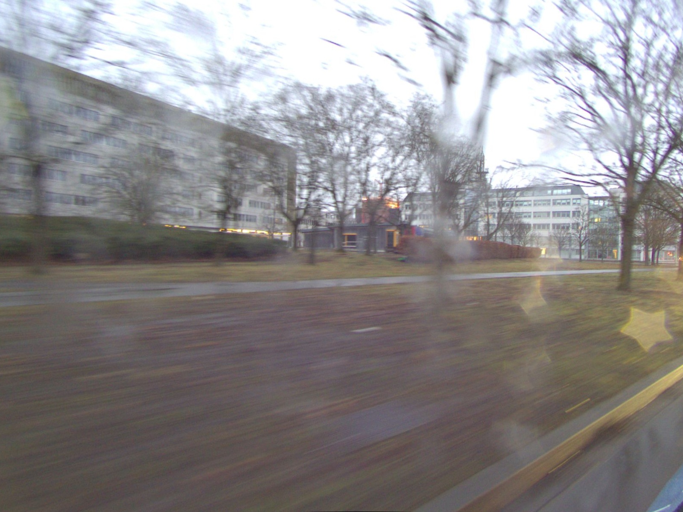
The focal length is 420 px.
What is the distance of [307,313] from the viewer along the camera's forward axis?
792 cm

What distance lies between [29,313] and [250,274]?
884 centimetres

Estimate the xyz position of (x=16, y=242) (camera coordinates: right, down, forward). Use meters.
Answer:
(-13.82, -0.53, 18.70)

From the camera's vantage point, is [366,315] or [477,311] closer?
[366,315]

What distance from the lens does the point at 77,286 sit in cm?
1121

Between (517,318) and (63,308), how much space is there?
8.11 meters

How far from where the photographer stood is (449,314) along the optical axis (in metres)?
7.94

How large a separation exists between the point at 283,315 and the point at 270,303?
1263mm

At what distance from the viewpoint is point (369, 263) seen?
88.3ft

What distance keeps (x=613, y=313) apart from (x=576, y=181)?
10.5 m

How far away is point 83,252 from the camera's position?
20.6m

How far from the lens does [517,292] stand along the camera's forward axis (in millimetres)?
12436

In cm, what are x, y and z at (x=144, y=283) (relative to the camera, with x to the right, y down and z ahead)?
(-561, 75, 1239)

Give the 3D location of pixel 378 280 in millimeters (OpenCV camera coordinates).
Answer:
(1285, 811, 14548)

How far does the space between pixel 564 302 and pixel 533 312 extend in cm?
257

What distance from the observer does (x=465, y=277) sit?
17.2 metres

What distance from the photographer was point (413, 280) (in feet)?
48.1

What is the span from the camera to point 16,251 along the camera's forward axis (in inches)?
738

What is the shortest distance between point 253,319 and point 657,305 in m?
9.82

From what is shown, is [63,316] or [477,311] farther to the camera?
[477,311]

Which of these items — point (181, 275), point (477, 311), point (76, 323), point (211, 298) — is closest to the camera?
point (76, 323)

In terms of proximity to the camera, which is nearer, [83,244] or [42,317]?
[42,317]

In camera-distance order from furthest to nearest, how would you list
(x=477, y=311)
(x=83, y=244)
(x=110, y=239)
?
(x=110, y=239) → (x=83, y=244) → (x=477, y=311)
